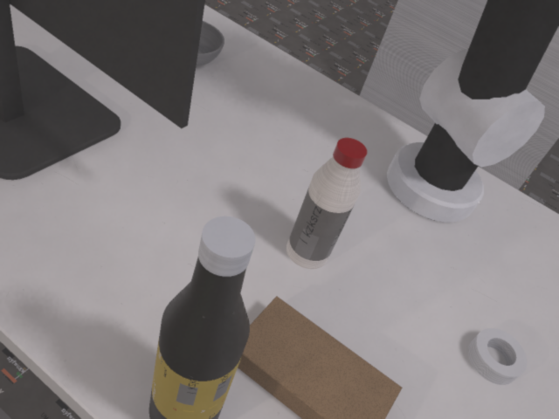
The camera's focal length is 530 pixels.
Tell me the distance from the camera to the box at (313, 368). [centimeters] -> 48.1 centimetres
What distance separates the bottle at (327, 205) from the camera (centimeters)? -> 52.5 centimetres
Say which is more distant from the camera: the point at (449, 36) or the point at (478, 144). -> the point at (449, 36)
